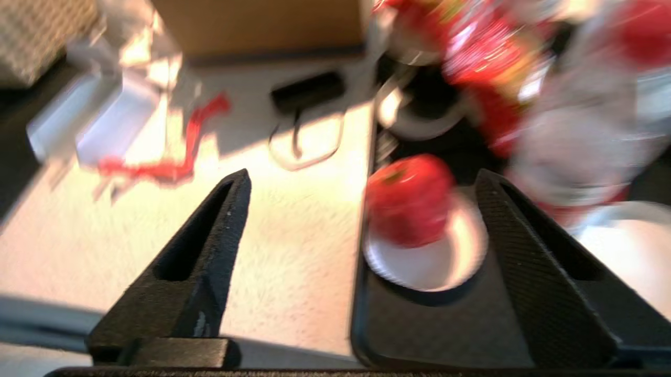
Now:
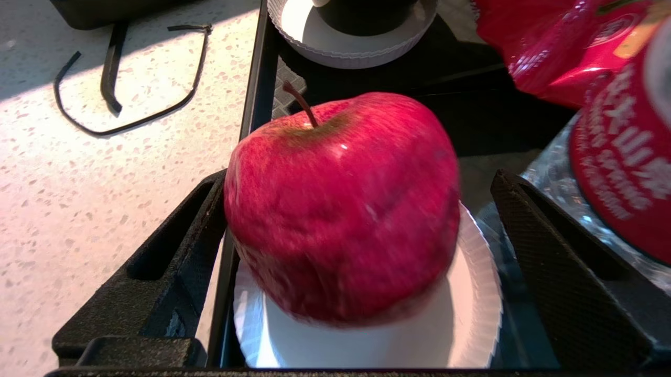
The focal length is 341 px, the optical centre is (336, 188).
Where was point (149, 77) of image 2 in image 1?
[315, 138]
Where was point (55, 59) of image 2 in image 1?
[267, 130]
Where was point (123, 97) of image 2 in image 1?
[302, 148]
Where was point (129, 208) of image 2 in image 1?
[312, 203]
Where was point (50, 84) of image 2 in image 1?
[266, 142]
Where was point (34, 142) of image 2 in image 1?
[263, 170]
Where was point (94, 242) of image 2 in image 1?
[298, 217]
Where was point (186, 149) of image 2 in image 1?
[337, 175]
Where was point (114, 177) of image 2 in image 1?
[303, 188]
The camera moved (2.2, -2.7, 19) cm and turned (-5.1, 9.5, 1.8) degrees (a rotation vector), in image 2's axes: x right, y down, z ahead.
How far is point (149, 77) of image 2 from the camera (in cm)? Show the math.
In image 1: (315, 138)
Lens distortion: small
With the camera's turn undone = (315, 138) rotated by (5.1, -9.5, -1.8) degrees = (254, 106)
Disparity in x = 254 - 149 = 105 px
Pixels from centre = 254 - 336 = -82 px
Depth = (focal length * move right - pixels from centre * move ahead) / disparity = (341 * 2.2 - (-82) * 19) / 105 = (750.2 - (-1558)) / 105 = 2308.2 / 105 = 22.0 cm
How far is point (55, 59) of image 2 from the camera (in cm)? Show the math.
In image 1: (267, 130)
Lens distortion: small
With the camera's turn undone = (267, 130) rotated by (5.1, -9.5, -1.8) degrees = (201, 98)
Disparity in x = 201 - 55 = 146 px
Pixels from centre = 201 - 336 = -135 px
Depth = (focal length * move right - pixels from centre * move ahead) / disparity = (341 * 2.2 - (-135) * 19) / 146 = (750.2 - (-2565)) / 146 = 3315.2 / 146 = 22.7 cm
